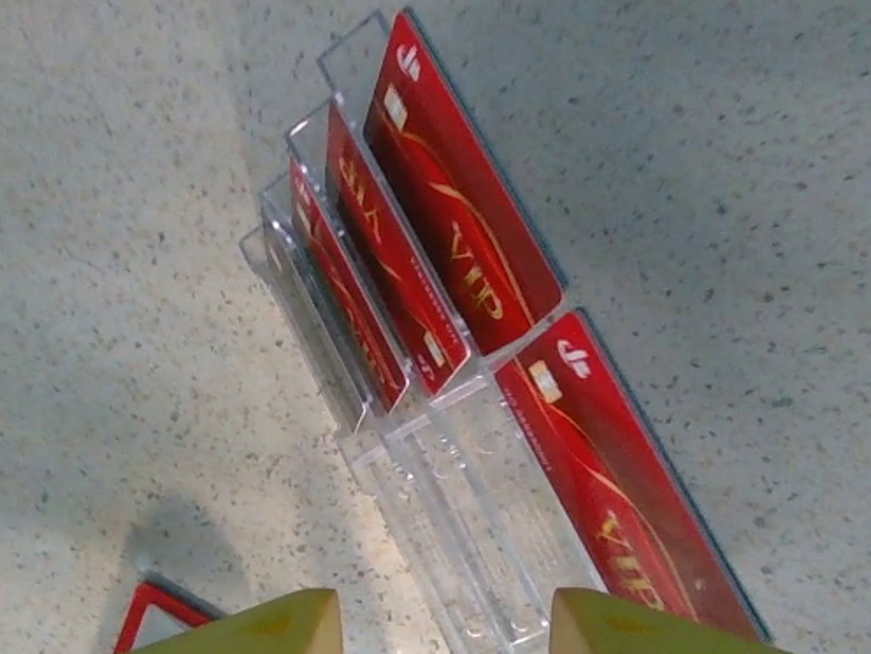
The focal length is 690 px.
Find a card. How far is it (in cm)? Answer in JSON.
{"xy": [473, 227], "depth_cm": 18.2}
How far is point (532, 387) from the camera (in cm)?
18.9
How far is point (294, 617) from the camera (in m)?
0.080
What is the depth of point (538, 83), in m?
0.275
